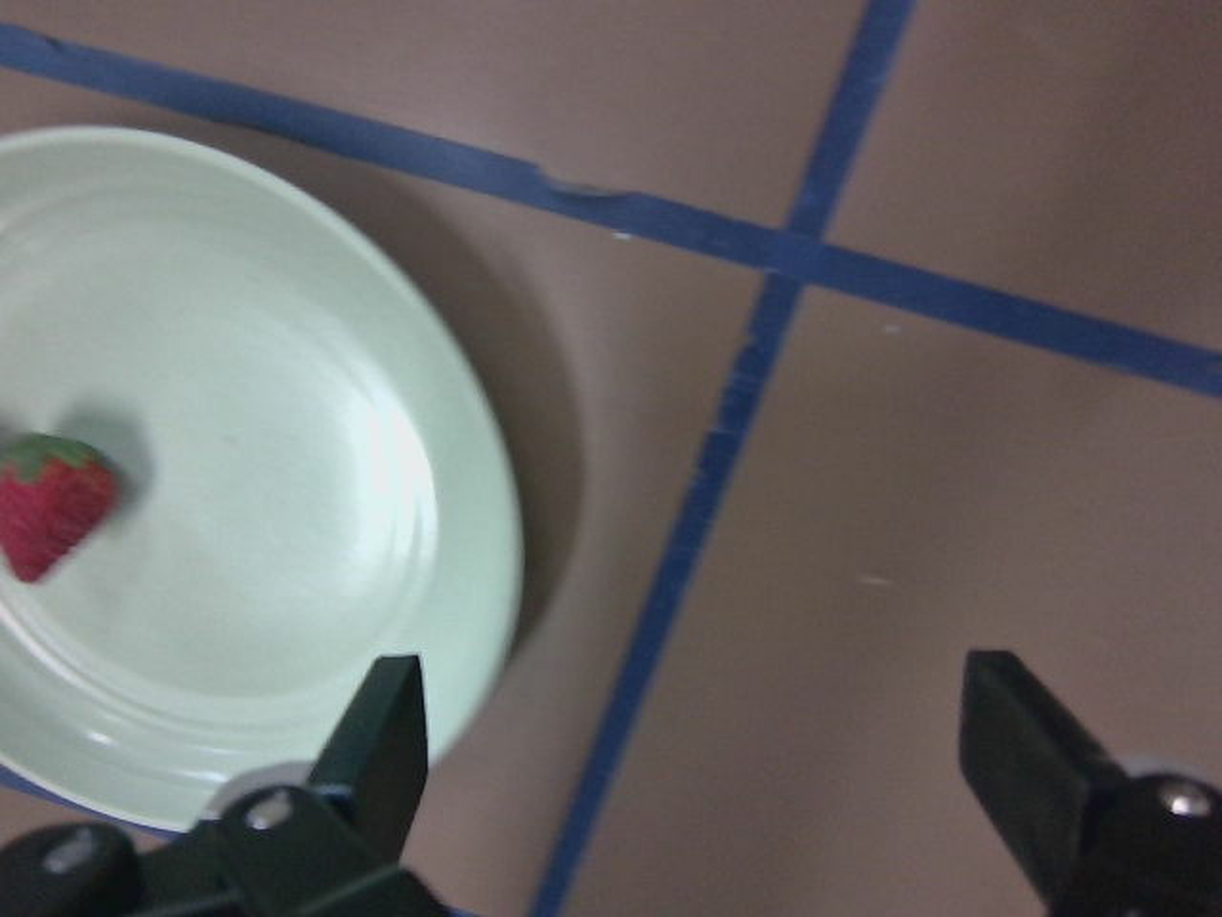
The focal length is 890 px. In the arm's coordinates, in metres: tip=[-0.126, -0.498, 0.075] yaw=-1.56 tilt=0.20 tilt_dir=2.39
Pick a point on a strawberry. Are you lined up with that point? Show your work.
Strawberry: pixel (58, 482)
Where the gripper would land: (716, 506)
Offset right in the picture: about -0.162 m
Offset up in the picture: about 0.012 m
Picture right, in the arm's axes = (cos(yaw), sin(yaw)) = (cos(-1.56), sin(-1.56)) = (0.011, -1.000)
Picture up, in the arm's axes = (-sin(yaw), cos(yaw)) = (1.000, 0.011)
Move = offset right * picture right + offset up * picture up = -0.162 * (0.011, -1.000) + 0.012 * (1.000, 0.011) = (0.010, 0.162) m
New position = tip + move = (-0.126, -0.498) + (0.010, 0.162) = (-0.116, -0.336) m
Distance to move = sqrt(0.010^2 + 0.162^2) = 0.162 m
Lined up (within 0.02 m)? 0.162 >= 0.02, so no
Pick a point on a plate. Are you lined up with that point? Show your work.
Plate: pixel (316, 520)
Where the gripper would land: (716, 506)
Offset right in the picture: about -0.107 m
Offset up in the picture: about -0.006 m
Picture right, in the arm's axes = (cos(yaw), sin(yaw)) = (cos(-1.56), sin(-1.56)) = (0.011, -1.000)
Picture up, in the arm's axes = (-sin(yaw), cos(yaw)) = (1.000, 0.011)
Move = offset right * picture right + offset up * picture up = -0.107 * (0.011, -1.000) + (-0.006) * (1.000, 0.011) = (-0.007, 0.107) m
New position = tip + move = (-0.126, -0.498) + (-0.007, 0.107) = (-0.133, -0.391) m
Distance to move = sqrt((-0.007)^2 + 0.107^2) = 0.107 m
Lined up (within 0.02 m)? 0.107 >= 0.02, so no
